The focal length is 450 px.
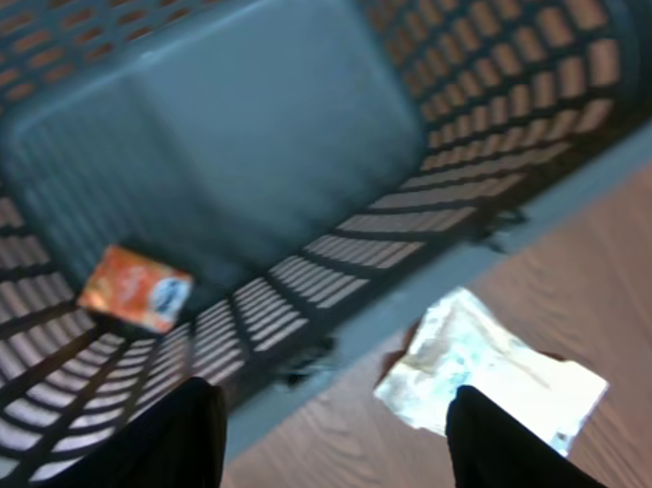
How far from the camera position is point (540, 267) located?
1.694 ft

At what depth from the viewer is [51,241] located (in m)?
0.38

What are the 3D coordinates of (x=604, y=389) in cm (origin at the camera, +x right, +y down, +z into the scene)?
(33.2, 17.4, 52.7)

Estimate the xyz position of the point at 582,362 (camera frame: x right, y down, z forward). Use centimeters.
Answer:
(30.3, 14.1, 52.3)

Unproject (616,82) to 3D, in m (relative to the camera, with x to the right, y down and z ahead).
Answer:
(0.166, -0.093, 0.253)

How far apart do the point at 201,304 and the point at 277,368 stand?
0.771 ft

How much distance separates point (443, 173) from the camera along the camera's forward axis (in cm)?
37.6

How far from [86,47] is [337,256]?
26.3 cm

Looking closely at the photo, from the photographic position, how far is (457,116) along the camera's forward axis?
15.51 inches

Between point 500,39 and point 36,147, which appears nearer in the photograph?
point 500,39

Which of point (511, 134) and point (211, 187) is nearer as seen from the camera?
point (511, 134)

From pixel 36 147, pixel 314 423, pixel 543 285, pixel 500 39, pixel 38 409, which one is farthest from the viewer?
pixel 543 285

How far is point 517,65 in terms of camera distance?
12.49 inches

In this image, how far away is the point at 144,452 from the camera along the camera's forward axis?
0.06 meters

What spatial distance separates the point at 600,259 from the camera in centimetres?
53.4

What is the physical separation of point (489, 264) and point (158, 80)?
13.40 inches

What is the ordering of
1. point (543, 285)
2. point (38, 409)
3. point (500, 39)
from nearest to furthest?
1. point (38, 409)
2. point (500, 39)
3. point (543, 285)

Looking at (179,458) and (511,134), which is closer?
(179,458)

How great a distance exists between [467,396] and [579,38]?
0.27 meters

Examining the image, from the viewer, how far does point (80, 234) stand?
0.39 meters

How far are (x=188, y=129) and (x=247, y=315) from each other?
204 millimetres

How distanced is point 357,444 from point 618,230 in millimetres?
403

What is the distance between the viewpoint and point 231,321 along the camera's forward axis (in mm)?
301
